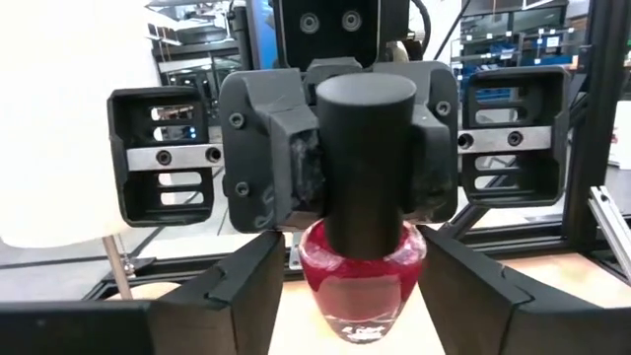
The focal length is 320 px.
> How far is the red nail polish bottle from the end of the gripper fingers?
~4.7 cm.
